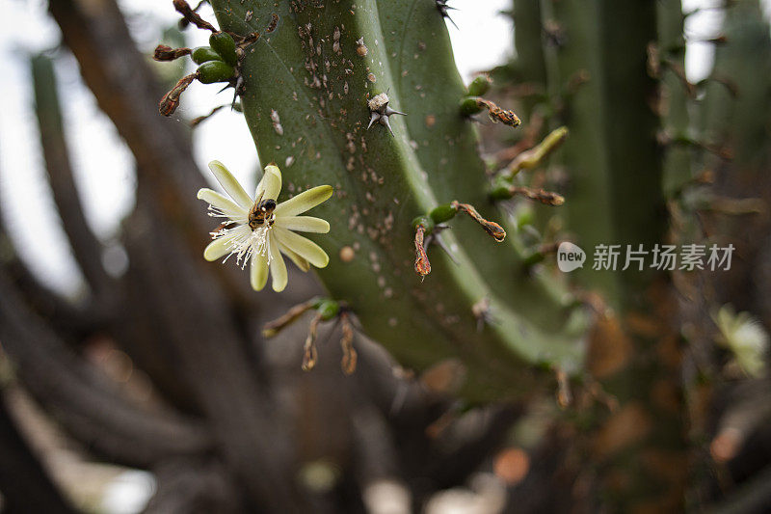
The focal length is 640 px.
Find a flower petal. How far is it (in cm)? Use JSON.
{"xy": [278, 266], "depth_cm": 14.4}
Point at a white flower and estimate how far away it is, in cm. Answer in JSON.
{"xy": [265, 226], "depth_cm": 13.9}
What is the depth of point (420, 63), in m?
0.16
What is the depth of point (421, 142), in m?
0.17
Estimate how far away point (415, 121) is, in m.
0.16
